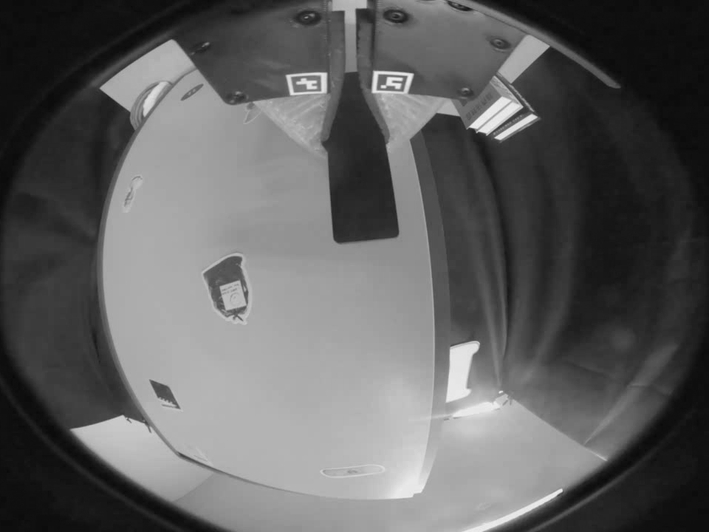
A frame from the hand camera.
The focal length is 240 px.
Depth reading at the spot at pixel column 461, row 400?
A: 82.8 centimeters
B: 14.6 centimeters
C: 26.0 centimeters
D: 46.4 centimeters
A
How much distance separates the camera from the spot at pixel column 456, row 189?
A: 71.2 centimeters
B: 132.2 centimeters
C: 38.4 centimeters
A
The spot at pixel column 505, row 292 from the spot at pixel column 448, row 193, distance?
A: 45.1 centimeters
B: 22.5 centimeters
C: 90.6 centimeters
A
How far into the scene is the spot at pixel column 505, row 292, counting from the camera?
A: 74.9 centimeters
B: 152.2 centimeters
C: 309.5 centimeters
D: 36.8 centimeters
A
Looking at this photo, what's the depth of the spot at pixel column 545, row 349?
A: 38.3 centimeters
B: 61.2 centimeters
B
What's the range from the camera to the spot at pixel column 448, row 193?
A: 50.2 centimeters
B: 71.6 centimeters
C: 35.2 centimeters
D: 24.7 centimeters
B
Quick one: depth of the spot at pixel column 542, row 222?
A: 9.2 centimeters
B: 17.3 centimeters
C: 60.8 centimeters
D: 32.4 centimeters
C
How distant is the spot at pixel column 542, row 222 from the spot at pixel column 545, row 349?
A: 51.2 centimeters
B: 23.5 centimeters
A
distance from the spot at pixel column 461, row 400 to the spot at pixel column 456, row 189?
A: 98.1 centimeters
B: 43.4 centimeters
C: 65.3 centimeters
A
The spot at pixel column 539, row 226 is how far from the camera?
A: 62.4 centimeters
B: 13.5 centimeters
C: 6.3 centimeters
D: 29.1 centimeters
A
